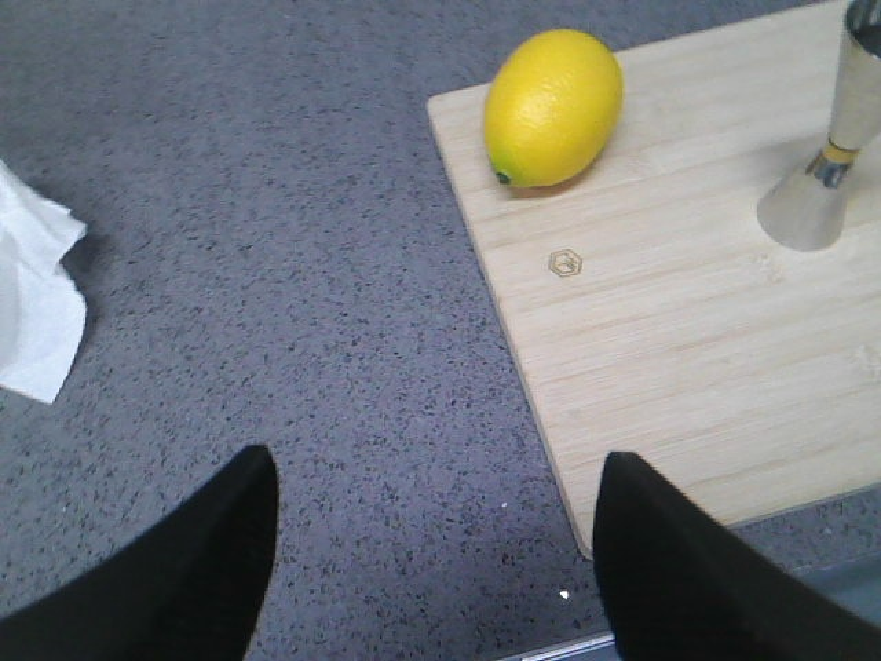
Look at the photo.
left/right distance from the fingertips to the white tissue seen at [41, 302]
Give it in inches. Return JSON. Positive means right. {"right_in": -8.3}
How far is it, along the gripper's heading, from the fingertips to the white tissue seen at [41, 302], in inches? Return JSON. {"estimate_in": 9.9}
